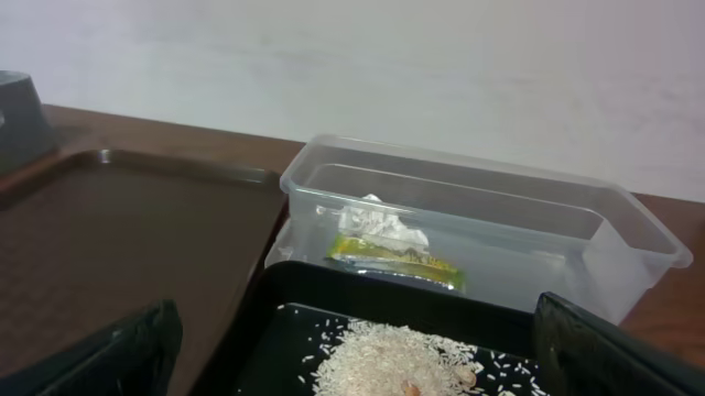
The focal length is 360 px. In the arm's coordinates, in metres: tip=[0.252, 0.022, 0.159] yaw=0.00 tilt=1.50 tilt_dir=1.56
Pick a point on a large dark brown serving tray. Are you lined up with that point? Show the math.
Large dark brown serving tray: pixel (136, 229)
Going straight down, the gripper lands: below the image
Gap right in the image ≈ -0.216 m
Gap up in the image ≈ 0.247 m
Image right, in the arm's axes = (cos(yaw), sin(yaw)) = (cos(0.00), sin(0.00)) = (1.000, 0.000)
Image up, in the arm's axes = (-sin(yaw), cos(yaw)) = (0.000, 1.000)
Move = gap right * image right + gap up * image up = -0.216 * (1.000, 0.000) + 0.247 * (0.000, 1.000) = (-0.216, 0.247) m
Target = tip + move = (0.252, 0.022) + (-0.216, 0.247) = (0.036, 0.269) m
Distance to move = sqrt((-0.216)^2 + 0.247^2) = 0.328 m
Lined up (within 0.02 m)? 0.328 >= 0.02, so no
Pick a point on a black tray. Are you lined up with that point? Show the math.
Black tray: pixel (256, 367)
Going straight down, the gripper lands: below the image
Gap right in the image ≈ -0.055 m
Gap up in the image ≈ 0.100 m
Image right, in the arm's axes = (cos(yaw), sin(yaw)) = (cos(0.00), sin(0.00)) = (1.000, 0.000)
Image up, in the arm's axes = (-sin(yaw), cos(yaw)) = (0.000, 1.000)
Move = gap right * image right + gap up * image up = -0.055 * (1.000, 0.000) + 0.100 * (0.000, 1.000) = (-0.055, 0.100) m
Target = tip + move = (0.252, 0.022) + (-0.055, 0.100) = (0.197, 0.122) m
Distance to move = sqrt((-0.055)^2 + 0.100^2) = 0.114 m
Lined up (within 0.02 m)? 0.114 >= 0.02, so no
